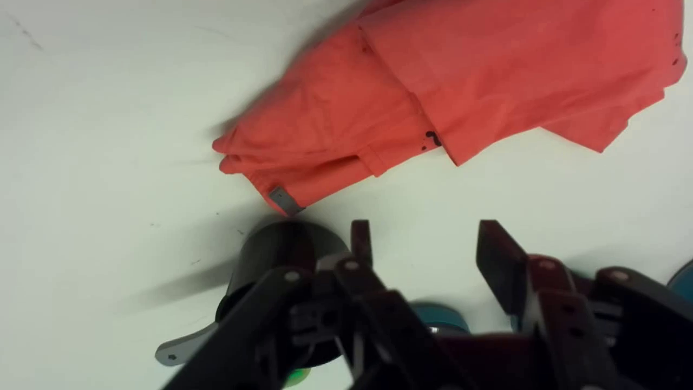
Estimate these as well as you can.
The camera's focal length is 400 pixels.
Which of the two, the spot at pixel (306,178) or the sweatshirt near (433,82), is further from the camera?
The spot at pixel (306,178) sits farther back.
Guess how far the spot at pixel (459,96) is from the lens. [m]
Close to 0.296 m.
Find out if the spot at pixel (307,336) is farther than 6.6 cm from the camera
Yes.
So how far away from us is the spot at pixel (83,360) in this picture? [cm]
Approximately 44.1 cm.
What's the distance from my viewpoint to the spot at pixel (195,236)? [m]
Somewhere near 0.369 m.
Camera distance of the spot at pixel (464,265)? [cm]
It's roughly 41.4 cm from the lens.
